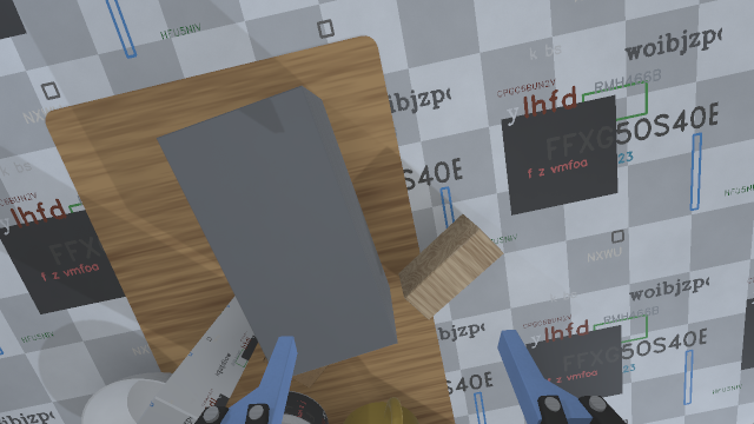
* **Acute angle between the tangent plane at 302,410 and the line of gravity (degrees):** 0 deg
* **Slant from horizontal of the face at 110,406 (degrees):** 54 deg
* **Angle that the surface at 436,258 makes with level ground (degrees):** 89 deg
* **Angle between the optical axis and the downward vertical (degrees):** 14 deg
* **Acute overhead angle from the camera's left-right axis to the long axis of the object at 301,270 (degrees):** 71 deg
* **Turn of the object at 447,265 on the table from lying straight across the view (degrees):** 45 deg
